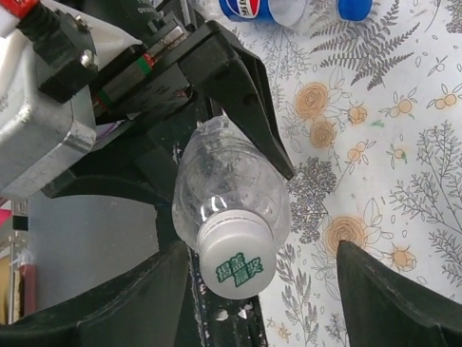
Query: Of the white cap near column 237, row 249 and the blue cap near column 355, row 1, which would the gripper's fingertips have to travel farther to reach? Answer in JSON.
Result: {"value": "blue cap"}
Query: depth check: moving the blue cap near column 355, row 1 to the bottle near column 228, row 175, does it go closer to the camera or farther from it? Answer in JSON.
Result: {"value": "closer"}
Query: Is the lateral offset of the bottle from the gripper's approach axis more than 4 cm? Answer in JSON.
Result: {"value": false}
